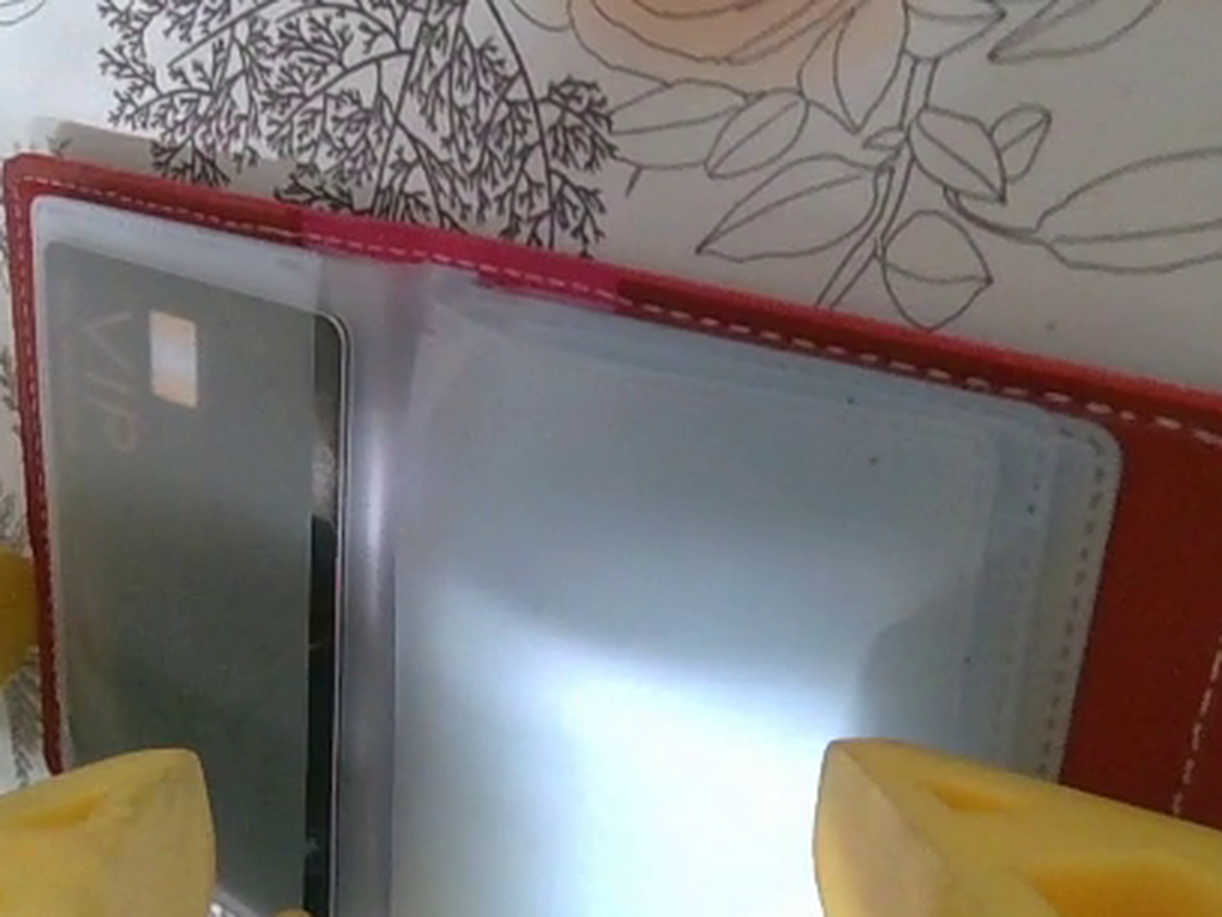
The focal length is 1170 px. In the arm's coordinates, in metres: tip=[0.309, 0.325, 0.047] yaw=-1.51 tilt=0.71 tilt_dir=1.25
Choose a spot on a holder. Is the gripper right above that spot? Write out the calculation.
Holder: at (1196, 564)
Where the gripper would land: (667, 685)
Offset right in the picture ≈ 0.041 m
Offset up in the picture ≈ 0.021 m
Picture right, in the arm's axes = (cos(yaw), sin(yaw)) = (cos(-1.51), sin(-1.51)) = (0.061, -0.998)
Picture up, in the arm's axes = (-sin(yaw), cos(yaw)) = (0.998, 0.061)
Move = offset right * picture right + offset up * picture up = 0.041 * (0.061, -0.998) + 0.021 * (0.998, 0.061) = (0.023, -0.040) m
New position = tip + move = (0.309, 0.325) + (0.023, -0.040) = (0.332, 0.285) m
Distance to move = sqrt(0.023^2 + (-0.040)^2) = 0.046 m
Lined up (within 0.02 m)? 0.046 >= 0.02, so no
